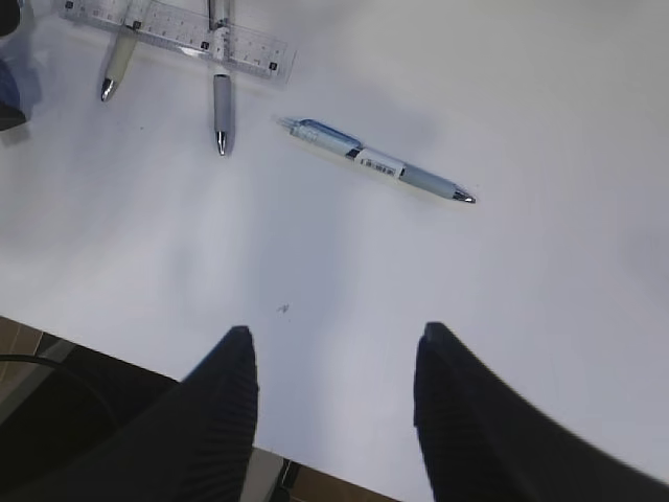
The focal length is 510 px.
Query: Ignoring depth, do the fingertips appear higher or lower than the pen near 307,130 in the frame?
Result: lower
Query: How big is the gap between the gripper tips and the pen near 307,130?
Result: 25.7 cm
